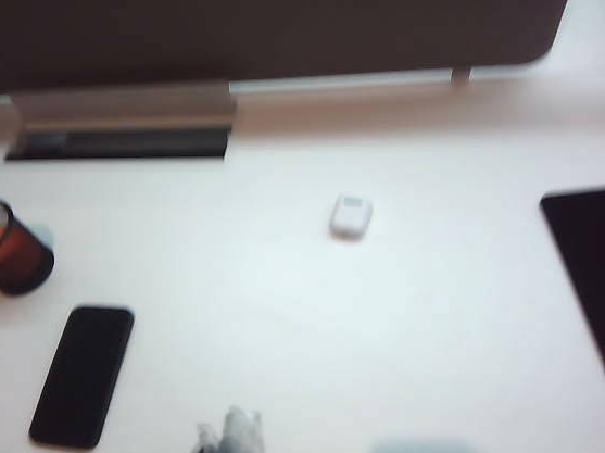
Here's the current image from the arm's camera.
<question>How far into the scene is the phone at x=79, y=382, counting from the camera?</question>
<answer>55cm</answer>
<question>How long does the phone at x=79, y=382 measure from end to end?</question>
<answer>15cm</answer>
